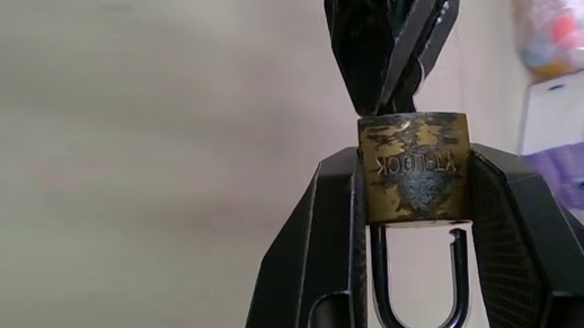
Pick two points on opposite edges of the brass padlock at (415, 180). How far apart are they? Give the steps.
Physical size ≈ 2.3 cm
Edge pixels: (413, 113), (417, 221)
Size in pixels = √((417 - 413)² + (221 - 113)²) = 108 px
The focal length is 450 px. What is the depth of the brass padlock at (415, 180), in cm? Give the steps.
Depth = focal length × physical size / size in pixels = 450 × 2.3 / 108 = 9.6 cm
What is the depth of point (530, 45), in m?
0.415
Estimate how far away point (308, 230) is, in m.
0.068
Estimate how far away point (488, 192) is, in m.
0.081
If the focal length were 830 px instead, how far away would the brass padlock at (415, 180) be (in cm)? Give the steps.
Depth = focal length × physical size / size in pixels = 830 × 2.3 / 108 = 17.7 cm
